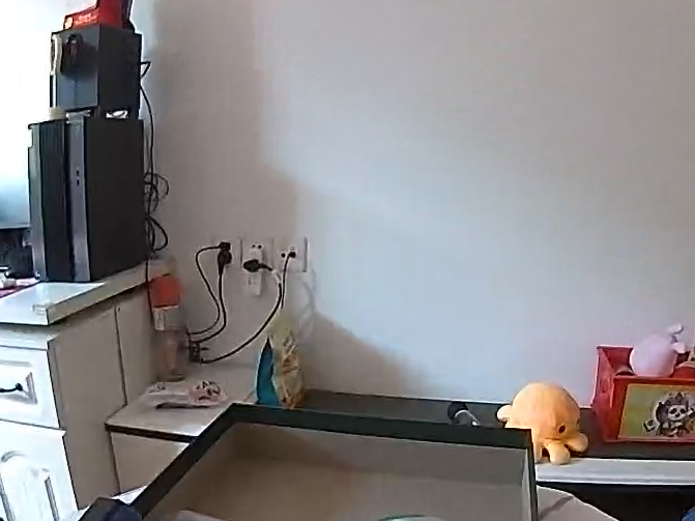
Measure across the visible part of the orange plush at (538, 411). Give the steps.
Actual size ≈ 18.1 cm
Edge pixels: (519, 390), (576, 452)
Apparent size = √((576 - 519)² + (452 - 390)²) = 84 px
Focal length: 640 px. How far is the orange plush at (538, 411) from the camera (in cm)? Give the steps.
Distance = focal length × actual size / apparent size = 640 × 18.1 / 84 = 137.9 cm
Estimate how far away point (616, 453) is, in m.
1.33
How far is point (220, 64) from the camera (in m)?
1.49
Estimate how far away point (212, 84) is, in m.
1.50
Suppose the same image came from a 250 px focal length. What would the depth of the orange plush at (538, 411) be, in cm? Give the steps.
Distance = focal length × actual size / apparent size = 250 × 18.1 / 84 = 53.9 cm
